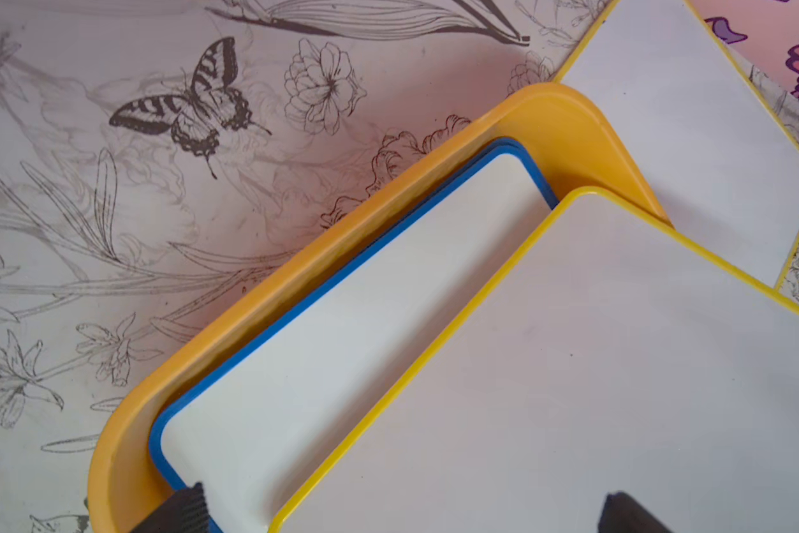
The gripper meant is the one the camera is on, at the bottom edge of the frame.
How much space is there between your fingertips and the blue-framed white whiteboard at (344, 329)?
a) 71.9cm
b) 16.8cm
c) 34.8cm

b

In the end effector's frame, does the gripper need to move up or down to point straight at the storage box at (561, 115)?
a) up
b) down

a

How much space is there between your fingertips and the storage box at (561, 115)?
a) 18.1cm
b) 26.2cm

b

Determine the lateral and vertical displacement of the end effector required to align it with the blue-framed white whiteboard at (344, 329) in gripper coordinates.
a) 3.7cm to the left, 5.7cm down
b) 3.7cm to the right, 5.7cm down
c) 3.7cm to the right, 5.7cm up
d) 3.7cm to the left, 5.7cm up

a

